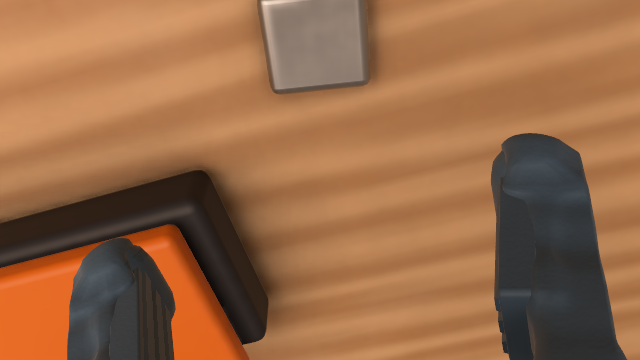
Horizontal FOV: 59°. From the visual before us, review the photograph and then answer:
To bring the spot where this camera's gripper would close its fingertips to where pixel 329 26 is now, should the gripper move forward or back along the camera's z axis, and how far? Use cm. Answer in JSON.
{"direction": "forward", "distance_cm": 8.2}

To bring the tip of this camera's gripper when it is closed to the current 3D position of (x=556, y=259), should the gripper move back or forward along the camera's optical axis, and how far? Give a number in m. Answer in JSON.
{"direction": "back", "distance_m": 0.038}

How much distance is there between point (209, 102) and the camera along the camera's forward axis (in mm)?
229

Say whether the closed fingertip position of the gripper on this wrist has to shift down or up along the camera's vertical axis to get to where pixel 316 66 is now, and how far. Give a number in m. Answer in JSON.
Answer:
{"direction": "up", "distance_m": 0.053}

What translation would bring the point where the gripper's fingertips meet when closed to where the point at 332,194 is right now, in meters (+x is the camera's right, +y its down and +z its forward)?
(0.005, -0.004, 0.132)

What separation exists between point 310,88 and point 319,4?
0.107 ft

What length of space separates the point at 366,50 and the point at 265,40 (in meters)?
0.038

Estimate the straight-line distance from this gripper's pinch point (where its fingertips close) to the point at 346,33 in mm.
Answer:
106

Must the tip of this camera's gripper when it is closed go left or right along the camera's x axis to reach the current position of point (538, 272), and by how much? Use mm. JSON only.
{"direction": "right", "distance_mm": 32}

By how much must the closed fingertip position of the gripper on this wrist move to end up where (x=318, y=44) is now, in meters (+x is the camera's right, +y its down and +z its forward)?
(-0.001, -0.061, 0.086)

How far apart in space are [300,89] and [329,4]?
3.5cm

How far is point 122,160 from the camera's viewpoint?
0.243 metres

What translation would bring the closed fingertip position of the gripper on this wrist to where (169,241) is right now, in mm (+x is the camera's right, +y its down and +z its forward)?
(-58, 13, 91)

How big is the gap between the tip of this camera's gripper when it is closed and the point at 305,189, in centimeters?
13.0

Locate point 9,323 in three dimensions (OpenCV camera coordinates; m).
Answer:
(-0.129, 0.060, 0.233)

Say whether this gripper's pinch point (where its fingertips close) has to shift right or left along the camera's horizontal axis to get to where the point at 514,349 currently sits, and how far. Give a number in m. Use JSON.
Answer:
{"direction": "right", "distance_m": 0.030}

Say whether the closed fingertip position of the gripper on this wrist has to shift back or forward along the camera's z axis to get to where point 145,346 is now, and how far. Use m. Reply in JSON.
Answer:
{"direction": "back", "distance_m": 0.025}

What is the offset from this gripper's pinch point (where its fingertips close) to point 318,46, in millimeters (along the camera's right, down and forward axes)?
(-1, -60, 86)

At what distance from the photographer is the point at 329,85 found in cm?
21.8

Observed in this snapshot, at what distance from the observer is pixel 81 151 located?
240mm
